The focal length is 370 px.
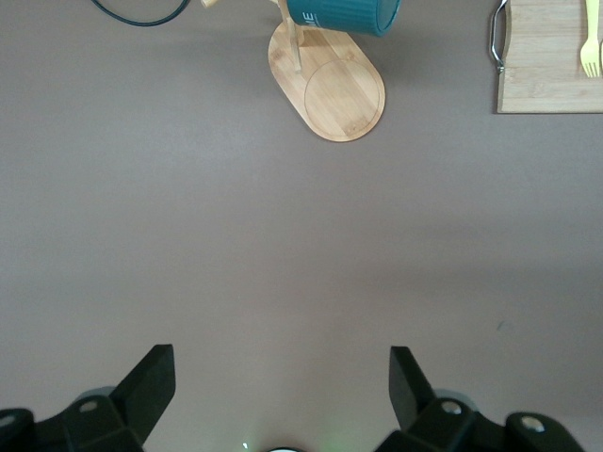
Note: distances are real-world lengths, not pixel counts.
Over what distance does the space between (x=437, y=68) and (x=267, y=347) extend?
55.6 centimetres

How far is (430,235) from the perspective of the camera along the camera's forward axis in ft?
2.031

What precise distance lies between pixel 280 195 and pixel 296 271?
13.5cm

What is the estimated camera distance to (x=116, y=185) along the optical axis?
0.631 metres

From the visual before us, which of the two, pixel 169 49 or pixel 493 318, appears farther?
pixel 493 318

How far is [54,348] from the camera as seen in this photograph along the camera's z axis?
0.683 m

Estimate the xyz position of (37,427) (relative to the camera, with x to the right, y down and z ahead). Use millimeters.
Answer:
(-76, 56, 103)

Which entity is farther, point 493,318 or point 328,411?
point 328,411

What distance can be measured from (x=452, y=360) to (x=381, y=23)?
1.832 feet

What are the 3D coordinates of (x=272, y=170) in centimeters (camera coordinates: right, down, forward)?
(-5.3, -10.0, 61.6)

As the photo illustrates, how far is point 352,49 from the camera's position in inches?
22.50

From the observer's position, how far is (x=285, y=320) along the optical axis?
0.653 metres

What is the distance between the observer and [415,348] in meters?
0.650

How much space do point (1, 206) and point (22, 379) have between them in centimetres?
33.3

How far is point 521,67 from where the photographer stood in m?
0.558

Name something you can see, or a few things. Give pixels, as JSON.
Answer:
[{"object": "cup", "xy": [344, 12]}]

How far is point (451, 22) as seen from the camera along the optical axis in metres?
0.569

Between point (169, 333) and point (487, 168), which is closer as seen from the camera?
point (487, 168)
